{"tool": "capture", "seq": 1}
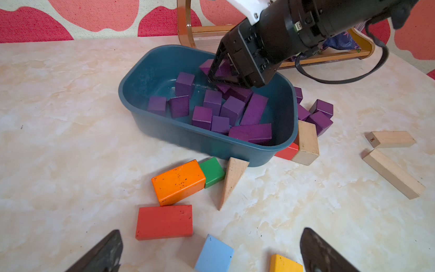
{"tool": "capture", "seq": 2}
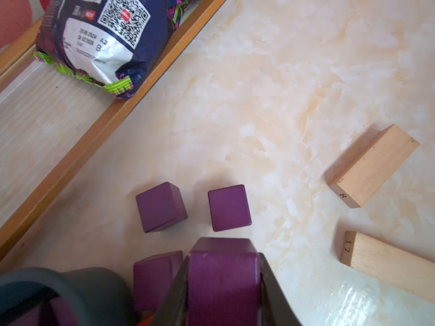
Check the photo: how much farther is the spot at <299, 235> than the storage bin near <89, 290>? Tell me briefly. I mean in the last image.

by 42 mm

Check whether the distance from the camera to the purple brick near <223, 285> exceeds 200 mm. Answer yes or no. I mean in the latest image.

No

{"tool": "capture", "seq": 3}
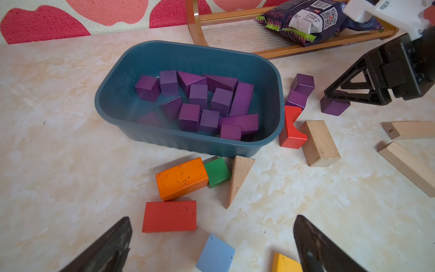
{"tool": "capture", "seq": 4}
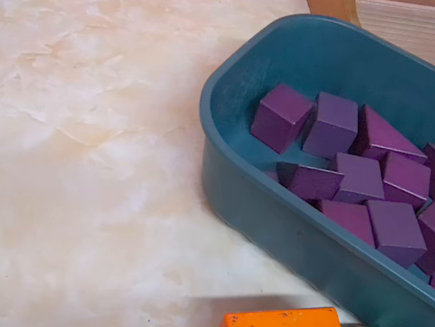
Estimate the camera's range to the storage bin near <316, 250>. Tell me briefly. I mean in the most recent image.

Looks like 218 mm.

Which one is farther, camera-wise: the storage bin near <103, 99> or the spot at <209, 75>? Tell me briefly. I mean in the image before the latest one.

The spot at <209, 75>.

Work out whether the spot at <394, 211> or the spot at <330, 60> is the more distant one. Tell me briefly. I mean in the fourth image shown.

The farther one is the spot at <330, 60>.

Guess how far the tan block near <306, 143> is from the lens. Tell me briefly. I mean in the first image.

Its depth is about 268 mm.

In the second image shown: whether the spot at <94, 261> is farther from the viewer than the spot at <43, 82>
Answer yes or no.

No

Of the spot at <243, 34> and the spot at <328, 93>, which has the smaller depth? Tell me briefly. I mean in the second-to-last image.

The spot at <328, 93> sits closer.

